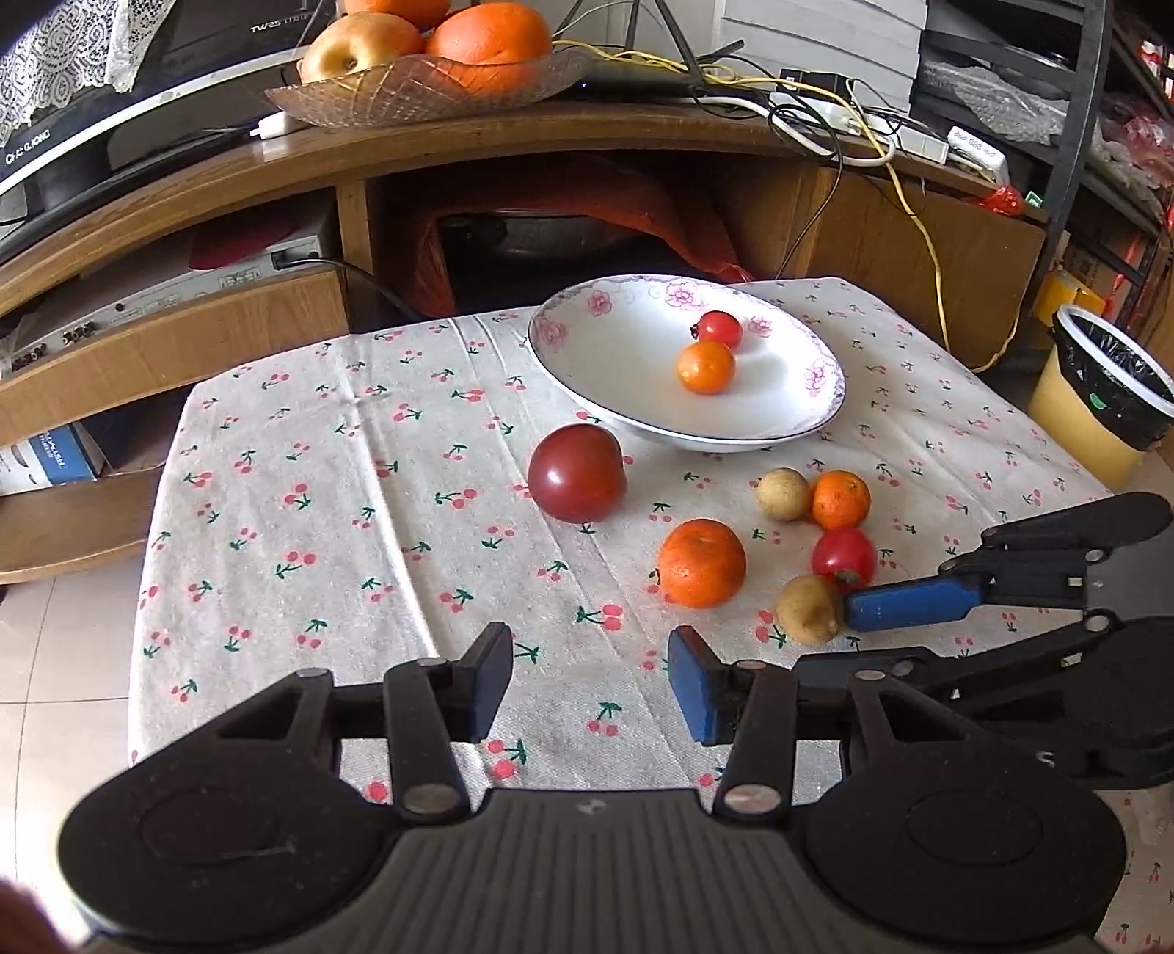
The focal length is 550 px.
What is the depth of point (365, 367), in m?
0.304
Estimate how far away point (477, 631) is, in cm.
19.6
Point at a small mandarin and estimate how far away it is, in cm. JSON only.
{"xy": [841, 500], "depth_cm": 23.4}
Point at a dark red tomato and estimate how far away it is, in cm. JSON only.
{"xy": [577, 472], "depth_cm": 21.6}
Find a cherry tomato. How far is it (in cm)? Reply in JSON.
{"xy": [720, 329], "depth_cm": 32.3}
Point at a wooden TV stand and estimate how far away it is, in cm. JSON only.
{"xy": [221, 184], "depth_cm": 22.6}
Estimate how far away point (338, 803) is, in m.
0.055
